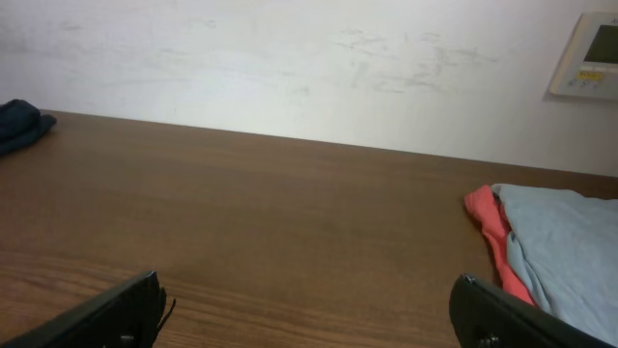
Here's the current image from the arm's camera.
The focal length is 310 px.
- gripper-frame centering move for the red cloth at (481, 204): right: 23.3 cm / down: 14.1 cm
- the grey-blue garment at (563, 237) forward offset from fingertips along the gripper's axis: 22.7 cm
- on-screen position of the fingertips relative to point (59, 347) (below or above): above
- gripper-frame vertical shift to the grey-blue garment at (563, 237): down: 14.6 cm
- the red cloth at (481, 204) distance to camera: 41.9 cm
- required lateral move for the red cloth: right
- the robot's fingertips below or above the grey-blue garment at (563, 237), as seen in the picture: below
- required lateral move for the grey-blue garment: right
